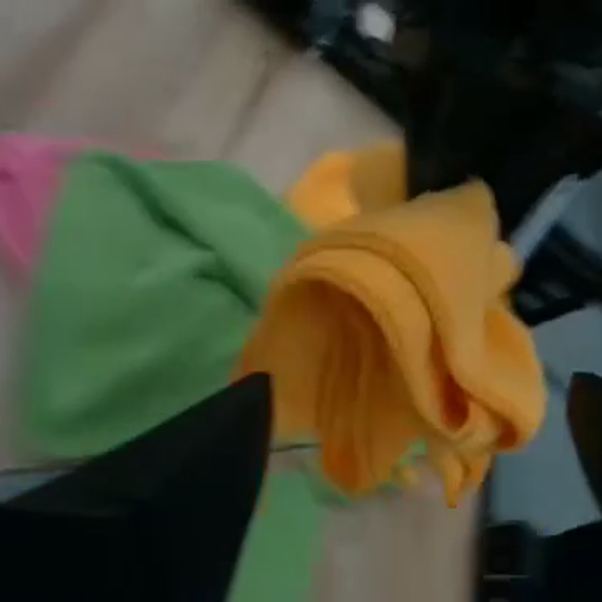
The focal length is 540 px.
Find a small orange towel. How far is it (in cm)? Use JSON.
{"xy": [397, 345], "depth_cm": 13.0}
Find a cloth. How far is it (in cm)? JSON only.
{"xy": [173, 239], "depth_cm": 34.0}
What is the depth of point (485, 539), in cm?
45.9
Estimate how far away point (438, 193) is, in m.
0.182
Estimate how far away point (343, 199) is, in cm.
50.4
